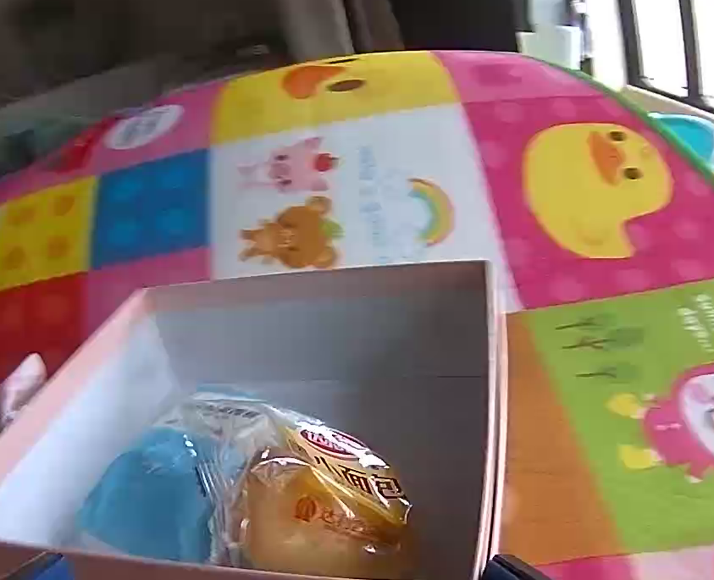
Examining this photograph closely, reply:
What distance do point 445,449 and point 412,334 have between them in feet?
0.215

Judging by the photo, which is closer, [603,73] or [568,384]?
[568,384]

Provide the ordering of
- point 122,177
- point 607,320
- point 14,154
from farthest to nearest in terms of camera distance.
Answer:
point 14,154
point 122,177
point 607,320

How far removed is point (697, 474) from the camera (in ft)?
0.813

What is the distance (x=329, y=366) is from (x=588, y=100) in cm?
32.3

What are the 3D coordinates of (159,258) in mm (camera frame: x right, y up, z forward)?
(-144, 26, 450)

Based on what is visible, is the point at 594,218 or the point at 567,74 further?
the point at 567,74

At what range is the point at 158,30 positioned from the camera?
1226 millimetres

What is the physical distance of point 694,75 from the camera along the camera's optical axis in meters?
2.700

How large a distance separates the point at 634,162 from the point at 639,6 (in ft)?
10.806

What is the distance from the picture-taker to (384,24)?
2.883 ft

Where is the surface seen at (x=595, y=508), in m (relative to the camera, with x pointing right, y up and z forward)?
(0.102, -0.086, 0.240)

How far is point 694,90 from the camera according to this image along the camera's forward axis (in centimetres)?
273.3

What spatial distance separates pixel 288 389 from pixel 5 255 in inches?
11.94

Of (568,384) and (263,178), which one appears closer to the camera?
(568,384)

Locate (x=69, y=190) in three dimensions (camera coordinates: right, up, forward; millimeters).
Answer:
(-240, 93, 497)

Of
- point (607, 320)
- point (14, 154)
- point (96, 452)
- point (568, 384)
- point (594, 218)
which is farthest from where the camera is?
point (14, 154)

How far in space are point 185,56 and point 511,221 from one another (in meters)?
0.875

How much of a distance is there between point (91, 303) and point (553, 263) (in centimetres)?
33.1

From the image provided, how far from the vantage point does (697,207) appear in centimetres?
42.6

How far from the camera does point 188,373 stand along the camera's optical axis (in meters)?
0.348

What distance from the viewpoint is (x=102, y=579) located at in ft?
0.540

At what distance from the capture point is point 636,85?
3.282 m
